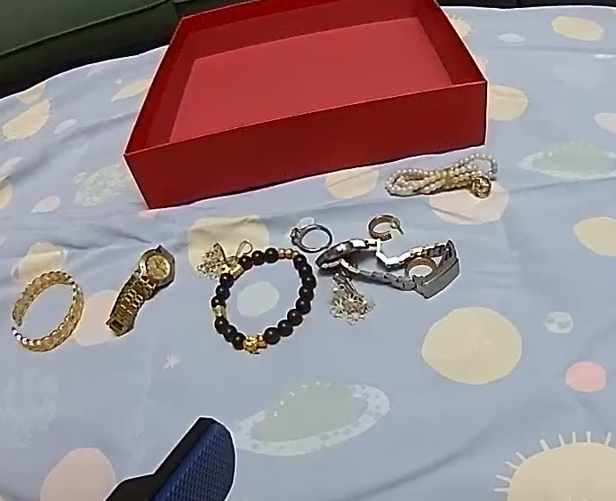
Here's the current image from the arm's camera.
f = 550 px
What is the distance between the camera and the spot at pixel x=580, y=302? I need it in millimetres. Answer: 249 mm.
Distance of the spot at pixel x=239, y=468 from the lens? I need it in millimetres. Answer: 233 mm.
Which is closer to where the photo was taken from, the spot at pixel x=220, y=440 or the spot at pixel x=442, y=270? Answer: The spot at pixel x=220, y=440.
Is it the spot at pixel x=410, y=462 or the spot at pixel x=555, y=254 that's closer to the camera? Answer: The spot at pixel x=410, y=462.
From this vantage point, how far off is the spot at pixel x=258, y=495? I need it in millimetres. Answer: 222 mm.
